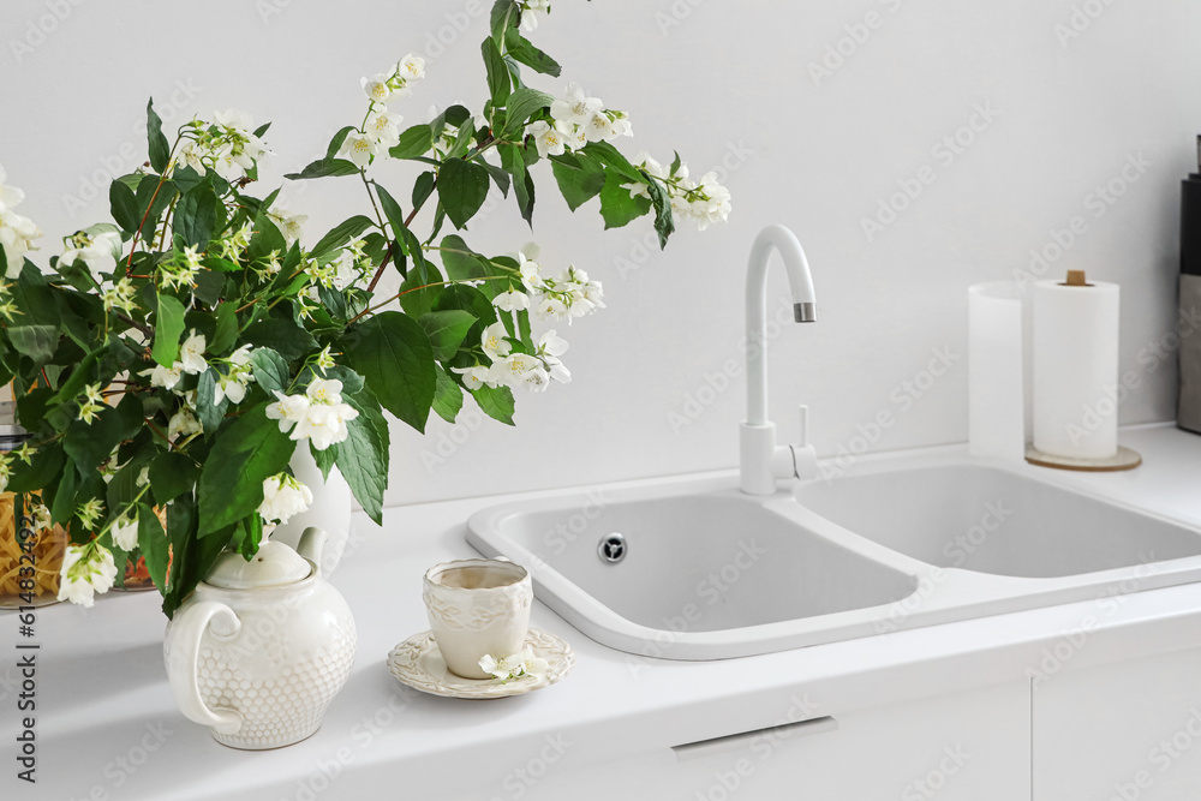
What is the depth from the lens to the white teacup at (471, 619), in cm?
91.4
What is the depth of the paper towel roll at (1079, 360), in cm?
161.9
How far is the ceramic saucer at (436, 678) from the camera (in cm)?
94.6
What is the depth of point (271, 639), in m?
0.82
